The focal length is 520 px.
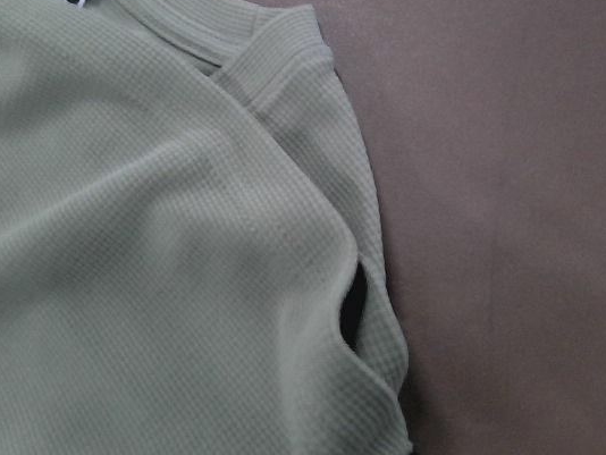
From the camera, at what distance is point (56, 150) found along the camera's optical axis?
19.8cm

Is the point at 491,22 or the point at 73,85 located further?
the point at 73,85

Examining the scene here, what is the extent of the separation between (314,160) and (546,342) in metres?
0.09

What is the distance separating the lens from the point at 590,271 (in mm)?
151

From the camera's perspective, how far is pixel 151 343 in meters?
0.17

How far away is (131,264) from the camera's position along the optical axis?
179 mm

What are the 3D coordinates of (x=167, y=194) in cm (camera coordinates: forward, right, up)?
(17.8, -4.6, 1.1)

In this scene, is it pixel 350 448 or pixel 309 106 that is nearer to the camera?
pixel 350 448

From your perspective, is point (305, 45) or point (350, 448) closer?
point (350, 448)

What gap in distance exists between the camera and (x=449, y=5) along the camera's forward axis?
0.17m

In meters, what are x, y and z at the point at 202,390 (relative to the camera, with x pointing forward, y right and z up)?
(0.167, -0.032, -0.052)

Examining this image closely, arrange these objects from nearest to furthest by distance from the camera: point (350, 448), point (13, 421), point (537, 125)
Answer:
point (350, 448)
point (537, 125)
point (13, 421)

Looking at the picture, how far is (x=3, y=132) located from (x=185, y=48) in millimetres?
80

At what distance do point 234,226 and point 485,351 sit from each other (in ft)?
0.28

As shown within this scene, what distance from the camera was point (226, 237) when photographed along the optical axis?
6.58 inches

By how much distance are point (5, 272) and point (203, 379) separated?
0.09m

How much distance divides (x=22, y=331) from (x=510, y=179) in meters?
0.17

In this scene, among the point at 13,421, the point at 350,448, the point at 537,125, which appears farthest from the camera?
the point at 13,421

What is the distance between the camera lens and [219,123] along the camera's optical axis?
18.2 centimetres

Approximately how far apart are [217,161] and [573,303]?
0.12 m

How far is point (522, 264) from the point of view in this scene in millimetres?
155

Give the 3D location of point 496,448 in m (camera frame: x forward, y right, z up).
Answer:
(0.150, 0.055, -0.063)

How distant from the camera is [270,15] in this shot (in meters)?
0.19
